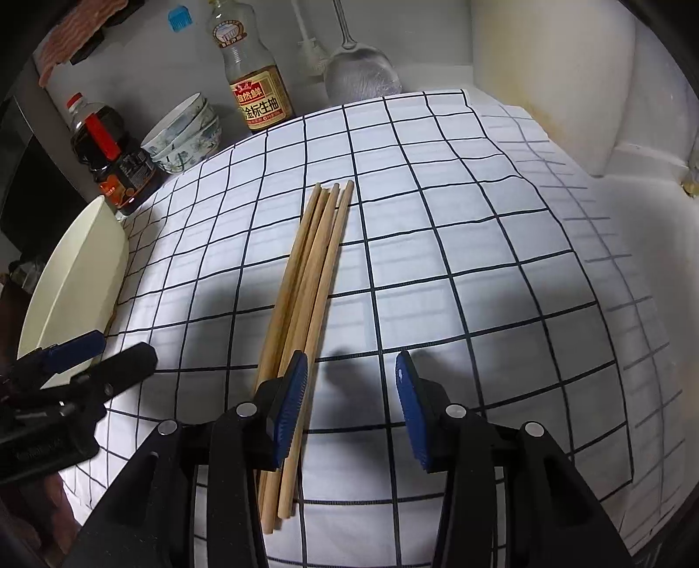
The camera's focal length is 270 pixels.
distance from pixel 529,307 to the checked cloth @ 437,262? Report lengths in mm. Number only.
=> 63
Okay, the checked cloth @ 437,262 versus pixel 529,307: which one's closer to the camera?
=> pixel 529,307
When you look at this photo, can you tell me which of the two, pixel 240,162 or pixel 136,214, is positioned farther away from the camera that took it?
=> pixel 136,214
Give me the depth of pixel 520,358. Report lengths in mm. Number only.
=> 118
Is pixel 271,234 nearer than 400 millimeters to the camera or not?
=> Yes
